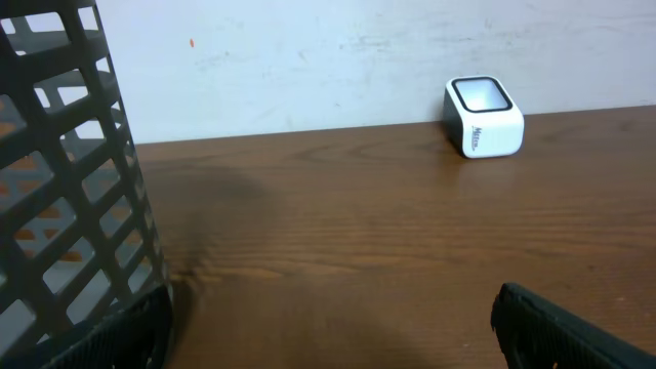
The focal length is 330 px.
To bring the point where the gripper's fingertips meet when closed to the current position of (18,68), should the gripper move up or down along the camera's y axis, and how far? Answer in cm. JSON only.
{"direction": "up", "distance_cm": 7.7}

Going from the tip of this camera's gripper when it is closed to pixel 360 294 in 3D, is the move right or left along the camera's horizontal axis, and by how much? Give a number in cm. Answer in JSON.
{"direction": "right", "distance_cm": 2.7}

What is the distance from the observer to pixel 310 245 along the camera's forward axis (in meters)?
0.35

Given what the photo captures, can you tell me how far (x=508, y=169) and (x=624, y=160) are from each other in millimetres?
167

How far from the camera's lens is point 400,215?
383mm

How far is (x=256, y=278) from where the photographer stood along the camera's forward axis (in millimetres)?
313

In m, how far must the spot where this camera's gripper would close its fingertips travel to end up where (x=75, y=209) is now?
0.13

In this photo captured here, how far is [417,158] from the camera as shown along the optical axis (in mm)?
495

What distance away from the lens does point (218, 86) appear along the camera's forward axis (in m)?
0.55

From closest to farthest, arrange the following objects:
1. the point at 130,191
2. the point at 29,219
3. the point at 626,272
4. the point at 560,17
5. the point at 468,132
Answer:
the point at 29,219 < the point at 130,191 < the point at 626,272 < the point at 468,132 < the point at 560,17

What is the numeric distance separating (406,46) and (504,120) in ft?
0.65

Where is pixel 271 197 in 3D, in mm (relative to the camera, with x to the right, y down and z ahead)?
(-76, 15, 427)

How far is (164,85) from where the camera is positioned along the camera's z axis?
1.784ft

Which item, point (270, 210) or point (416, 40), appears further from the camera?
point (416, 40)

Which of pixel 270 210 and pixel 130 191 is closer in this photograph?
pixel 130 191

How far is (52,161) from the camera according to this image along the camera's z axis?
14.0 centimetres

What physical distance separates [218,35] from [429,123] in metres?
0.38

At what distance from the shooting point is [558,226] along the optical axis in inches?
13.98

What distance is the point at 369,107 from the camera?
586 mm

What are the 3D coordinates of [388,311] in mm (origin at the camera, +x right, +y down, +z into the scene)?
(48, 104, 276)

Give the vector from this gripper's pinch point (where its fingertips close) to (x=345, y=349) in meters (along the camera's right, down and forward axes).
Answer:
(0.013, 0.090, 0.155)

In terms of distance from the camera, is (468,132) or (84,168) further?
(468,132)

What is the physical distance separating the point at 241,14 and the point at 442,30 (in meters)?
0.32

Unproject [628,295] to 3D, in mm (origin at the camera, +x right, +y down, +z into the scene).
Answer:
(251, 93, 278)

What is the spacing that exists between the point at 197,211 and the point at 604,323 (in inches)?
16.31

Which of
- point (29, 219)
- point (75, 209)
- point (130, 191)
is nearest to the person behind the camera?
point (29, 219)

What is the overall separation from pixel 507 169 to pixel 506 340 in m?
0.43
